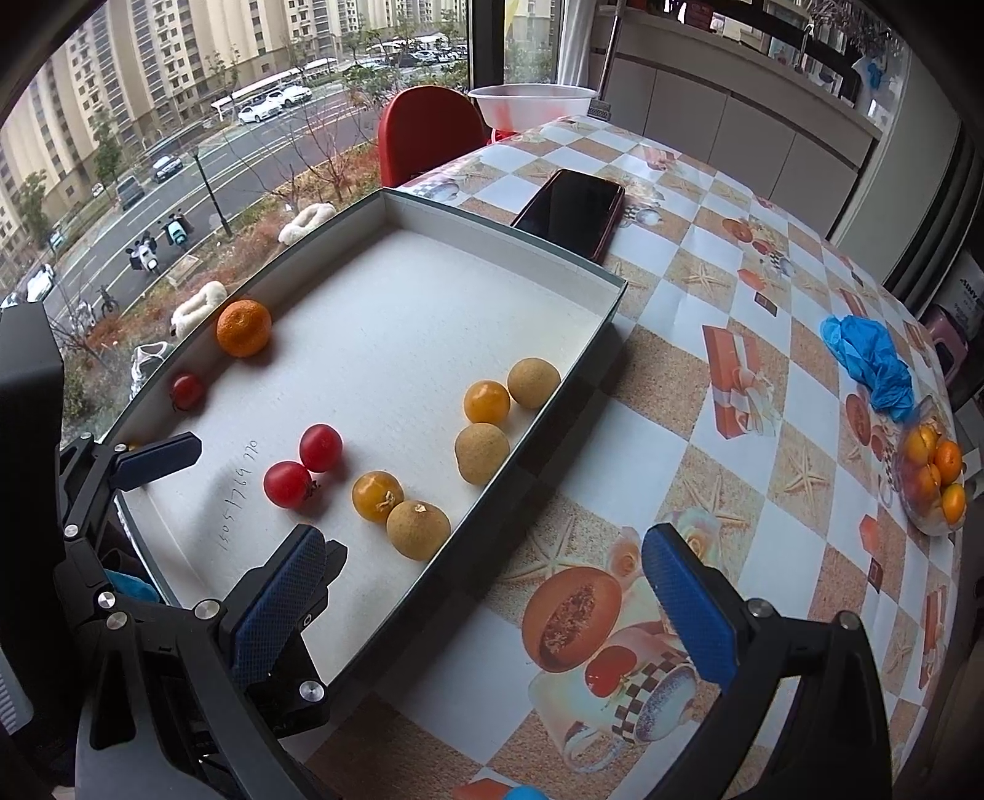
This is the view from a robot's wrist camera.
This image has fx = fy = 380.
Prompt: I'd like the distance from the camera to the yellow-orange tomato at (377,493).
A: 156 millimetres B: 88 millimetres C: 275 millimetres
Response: A

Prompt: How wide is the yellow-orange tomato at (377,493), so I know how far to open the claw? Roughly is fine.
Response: 20 millimetres.

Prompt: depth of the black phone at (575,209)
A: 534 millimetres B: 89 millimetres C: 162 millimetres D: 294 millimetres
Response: D

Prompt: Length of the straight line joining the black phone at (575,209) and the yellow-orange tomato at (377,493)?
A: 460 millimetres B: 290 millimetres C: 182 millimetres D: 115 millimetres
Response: B

